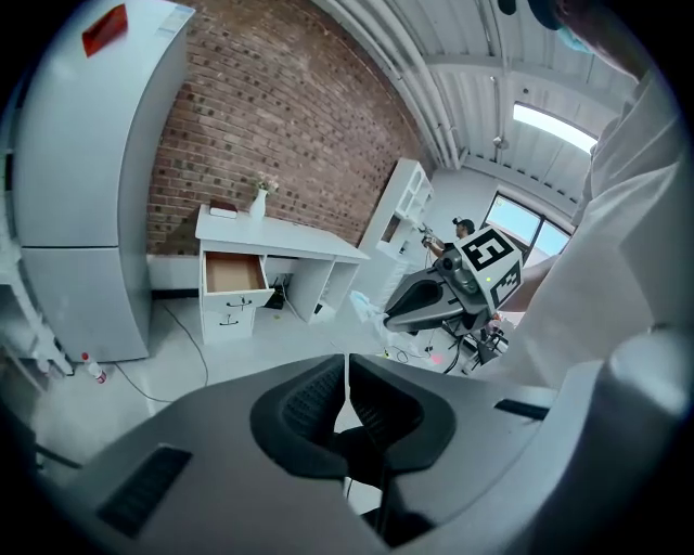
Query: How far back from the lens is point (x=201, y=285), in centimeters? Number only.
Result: 67.6
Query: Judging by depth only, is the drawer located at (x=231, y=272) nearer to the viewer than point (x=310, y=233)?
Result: yes
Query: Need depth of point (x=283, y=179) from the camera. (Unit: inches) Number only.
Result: 47.0
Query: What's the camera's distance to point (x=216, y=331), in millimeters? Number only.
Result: 868
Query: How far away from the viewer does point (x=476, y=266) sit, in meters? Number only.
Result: 0.171
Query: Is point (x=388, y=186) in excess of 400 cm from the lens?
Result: no
